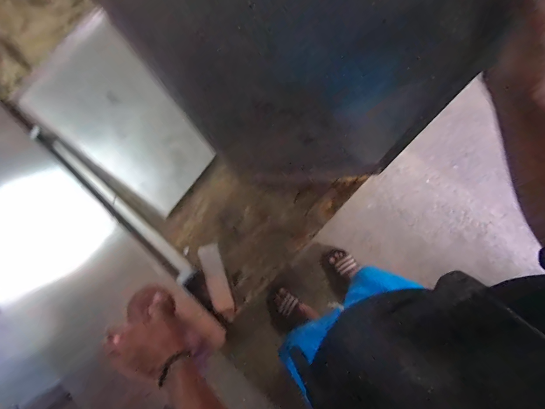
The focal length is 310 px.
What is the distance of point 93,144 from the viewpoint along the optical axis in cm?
72.5

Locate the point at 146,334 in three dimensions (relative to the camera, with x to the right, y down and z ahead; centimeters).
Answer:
(-21.7, 22.5, 53.2)

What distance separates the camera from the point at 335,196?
2.284ft

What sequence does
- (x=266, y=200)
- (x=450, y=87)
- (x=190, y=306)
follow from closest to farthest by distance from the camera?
(x=450, y=87) → (x=190, y=306) → (x=266, y=200)

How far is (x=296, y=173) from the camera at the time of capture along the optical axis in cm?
68.8

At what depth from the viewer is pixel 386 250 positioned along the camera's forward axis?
152.7 centimetres

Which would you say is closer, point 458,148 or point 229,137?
point 229,137

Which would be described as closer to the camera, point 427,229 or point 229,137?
point 229,137

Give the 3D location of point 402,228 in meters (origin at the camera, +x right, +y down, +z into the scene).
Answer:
(0.636, 0.117, 1.500)

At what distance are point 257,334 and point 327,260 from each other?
0.462 m

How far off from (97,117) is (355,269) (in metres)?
1.148

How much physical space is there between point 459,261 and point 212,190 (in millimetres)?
1323

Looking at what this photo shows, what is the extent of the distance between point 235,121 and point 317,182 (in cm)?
22.6

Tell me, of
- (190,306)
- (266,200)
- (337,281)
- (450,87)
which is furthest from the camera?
(337,281)

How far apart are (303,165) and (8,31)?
2.786 ft

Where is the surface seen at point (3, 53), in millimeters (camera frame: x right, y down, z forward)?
(-698, -390, 797)

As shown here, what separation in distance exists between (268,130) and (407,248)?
112.9 centimetres

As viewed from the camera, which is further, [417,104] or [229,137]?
[229,137]

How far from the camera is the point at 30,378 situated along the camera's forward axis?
3.957ft

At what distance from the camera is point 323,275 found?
146.0 centimetres

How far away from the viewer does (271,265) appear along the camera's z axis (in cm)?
67.6

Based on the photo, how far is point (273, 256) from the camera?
26.71 inches

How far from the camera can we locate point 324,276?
57.42 inches
